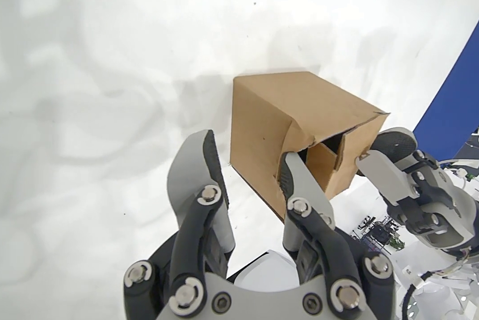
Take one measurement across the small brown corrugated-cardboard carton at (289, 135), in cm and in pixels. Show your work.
Actual span ~ 10.8 cm
Opposite edges: (258, 193), (321, 78)
Span in the image = sqrt((321 - 258)**2 + (193 - 78)**2) = 131 px
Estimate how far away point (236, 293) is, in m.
0.06
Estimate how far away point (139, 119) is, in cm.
12.3
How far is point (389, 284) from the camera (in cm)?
6.6
